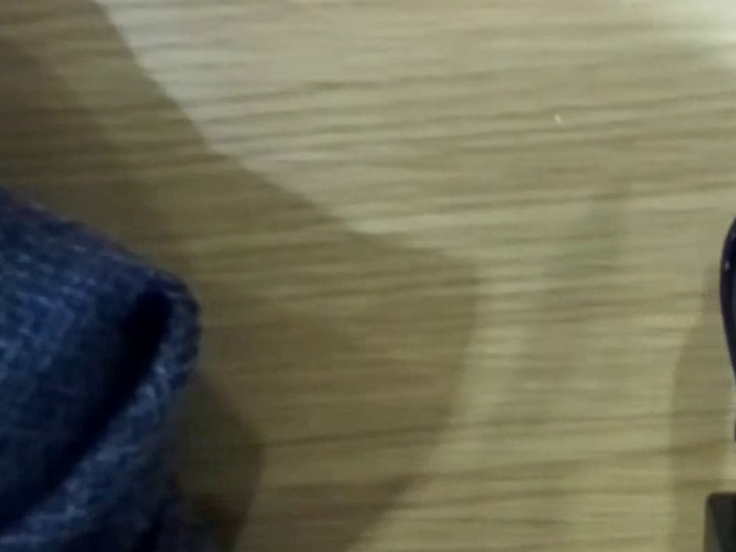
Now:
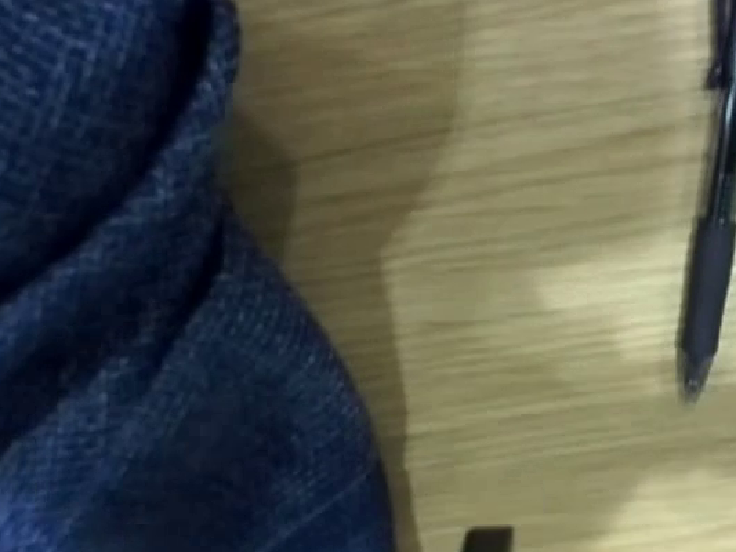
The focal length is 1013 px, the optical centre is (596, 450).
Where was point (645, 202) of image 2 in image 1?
[659, 526]
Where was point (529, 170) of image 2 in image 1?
[530, 479]
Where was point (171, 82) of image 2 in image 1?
[106, 384]
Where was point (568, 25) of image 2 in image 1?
[589, 332]
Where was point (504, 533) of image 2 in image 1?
moved
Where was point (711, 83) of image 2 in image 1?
out of view
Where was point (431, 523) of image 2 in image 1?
out of view
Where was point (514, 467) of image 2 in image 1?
out of view
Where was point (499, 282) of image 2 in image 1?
out of view
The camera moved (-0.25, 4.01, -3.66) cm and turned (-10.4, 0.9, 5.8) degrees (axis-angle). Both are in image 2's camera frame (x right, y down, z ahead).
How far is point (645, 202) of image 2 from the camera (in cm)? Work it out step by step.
Match in image 1: (659, 526)
Lens distortion: small
Corrected for the turn = (659, 526) rotated by (10.4, -0.9, -5.8) degrees = (641, 336)
Shift in y = 336 - 202 = 134 px
Pixels from centre = 336 - 450 = -114 px
Depth = (focal length * move down - pixels from centre * move ahead) / shift = (1013 * 4.01 - (-114) * (-3.66)) / 134 = (4062.13 - 417.24) / 134 = 3644.89 / 134 = 27.2 cm
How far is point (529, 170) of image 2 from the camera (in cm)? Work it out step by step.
Match in image 1: (530, 479)
Lens distortion: small
Corrected for the turn = (530, 479) rotated by (10.4, -0.9, -5.8) degrees = (507, 302)
Shift in y = 302 - 170 = 132 px
Pixels from centre = 302 - 450 = -148 px
Depth = (focal length * move down - pixels from centre * move ahead) / shift = (1013 * 4.01 - (-148) * (-3.66)) / 132 = (4062.13 - 541.68) / 132 = 3520.45 / 132 = 26.7 cm
